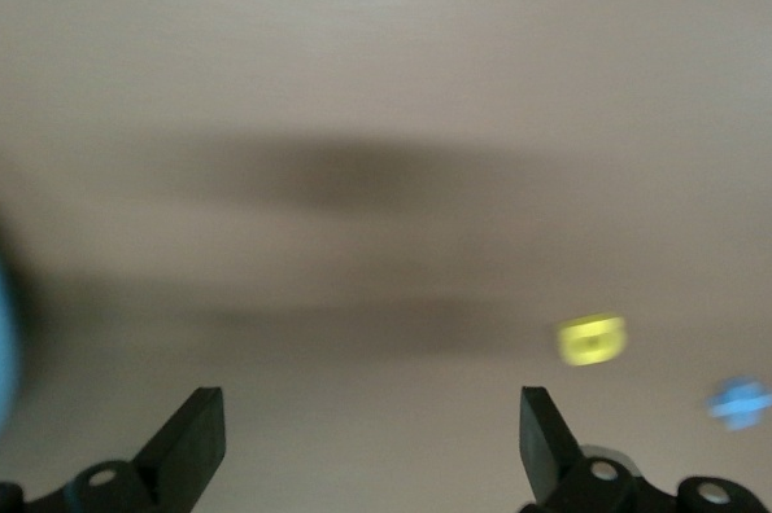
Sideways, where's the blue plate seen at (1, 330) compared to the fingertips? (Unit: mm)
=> 156 millimeters to the left
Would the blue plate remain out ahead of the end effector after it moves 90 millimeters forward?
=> No
